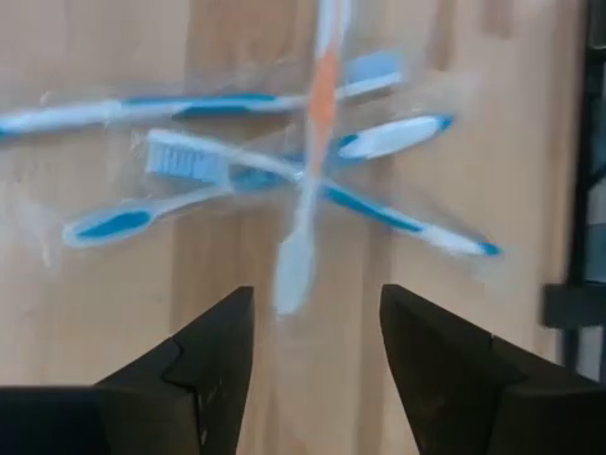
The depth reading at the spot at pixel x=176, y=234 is 16.3 centimeters.
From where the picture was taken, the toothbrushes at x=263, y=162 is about 16.7 centimeters away.
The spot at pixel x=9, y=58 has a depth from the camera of 13.9 centimeters.
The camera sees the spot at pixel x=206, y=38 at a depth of 16.6 centimeters.
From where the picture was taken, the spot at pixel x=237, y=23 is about 17.1 centimeters away.
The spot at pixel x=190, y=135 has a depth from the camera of 16.2 centimeters.
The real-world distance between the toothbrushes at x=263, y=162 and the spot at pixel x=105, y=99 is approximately 6.4 centimeters.
